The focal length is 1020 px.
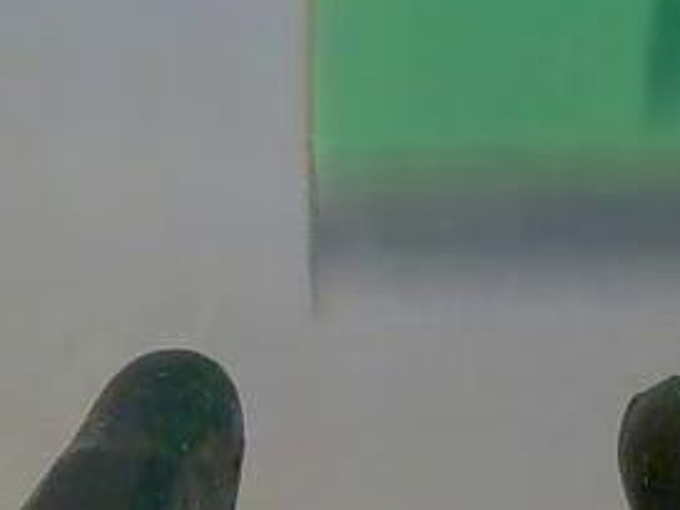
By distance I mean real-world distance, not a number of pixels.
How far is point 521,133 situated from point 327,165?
0.205 ft

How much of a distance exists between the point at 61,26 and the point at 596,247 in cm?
20.0

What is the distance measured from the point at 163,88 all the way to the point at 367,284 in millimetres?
105

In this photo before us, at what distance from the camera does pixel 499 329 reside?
1.294 ft

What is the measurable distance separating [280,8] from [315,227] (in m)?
0.080

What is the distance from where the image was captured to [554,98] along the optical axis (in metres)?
0.319

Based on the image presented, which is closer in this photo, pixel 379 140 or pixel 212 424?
pixel 212 424

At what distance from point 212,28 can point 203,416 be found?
236 millimetres

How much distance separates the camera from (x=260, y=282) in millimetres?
367

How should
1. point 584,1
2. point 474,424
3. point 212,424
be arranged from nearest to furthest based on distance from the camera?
1. point 212,424
2. point 584,1
3. point 474,424

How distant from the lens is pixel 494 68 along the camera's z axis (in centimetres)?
31.1

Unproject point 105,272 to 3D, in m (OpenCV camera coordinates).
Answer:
(-0.081, 0.006, 0.358)

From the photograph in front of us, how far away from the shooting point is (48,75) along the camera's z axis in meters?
0.313

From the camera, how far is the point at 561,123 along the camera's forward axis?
32.5 centimetres

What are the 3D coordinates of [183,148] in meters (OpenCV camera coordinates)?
(-0.050, -0.034, 0.330)

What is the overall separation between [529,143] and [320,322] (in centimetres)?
10.6

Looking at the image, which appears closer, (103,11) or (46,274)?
(103,11)

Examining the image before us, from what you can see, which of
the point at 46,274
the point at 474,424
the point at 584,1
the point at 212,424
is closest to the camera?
the point at 212,424

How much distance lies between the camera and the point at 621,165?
0.338 meters

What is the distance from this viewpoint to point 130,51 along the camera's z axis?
31.0 cm

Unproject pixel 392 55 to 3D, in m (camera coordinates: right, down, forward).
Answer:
(0.016, -0.059, 0.306)

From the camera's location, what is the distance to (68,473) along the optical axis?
0.074 meters

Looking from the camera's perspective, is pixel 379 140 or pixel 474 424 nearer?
pixel 379 140
